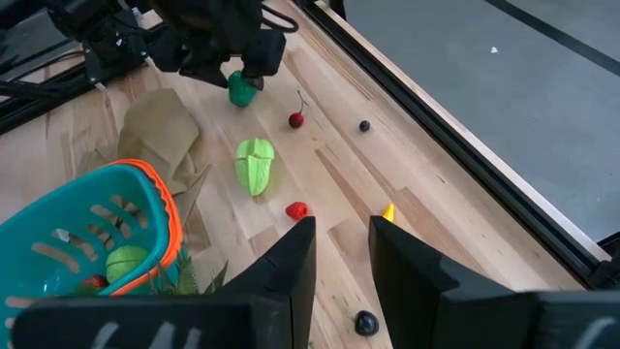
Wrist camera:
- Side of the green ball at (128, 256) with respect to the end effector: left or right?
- Left
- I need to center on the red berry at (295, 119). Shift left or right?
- Left
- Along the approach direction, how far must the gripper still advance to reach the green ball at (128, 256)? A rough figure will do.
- 22 centimeters
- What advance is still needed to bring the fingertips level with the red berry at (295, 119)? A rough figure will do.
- 36 centimeters
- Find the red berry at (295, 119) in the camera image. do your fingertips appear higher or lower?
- Lower
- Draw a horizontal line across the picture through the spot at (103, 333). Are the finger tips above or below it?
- Above
